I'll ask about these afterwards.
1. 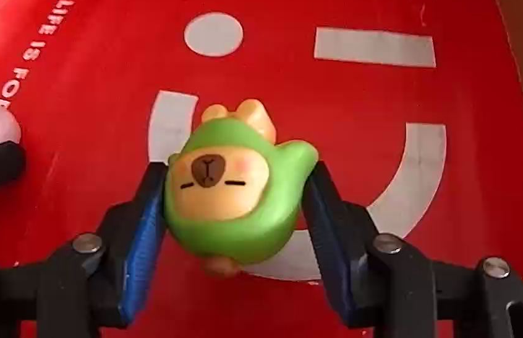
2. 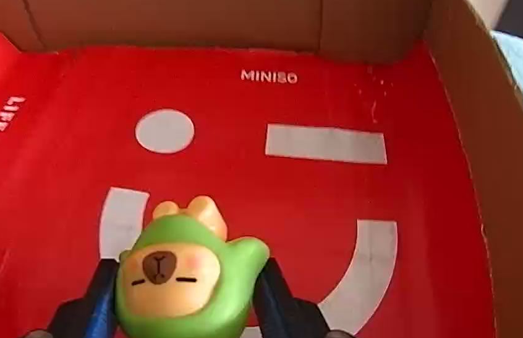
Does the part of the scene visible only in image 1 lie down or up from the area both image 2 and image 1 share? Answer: down
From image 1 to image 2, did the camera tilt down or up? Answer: up
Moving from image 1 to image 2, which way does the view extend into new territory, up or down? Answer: up
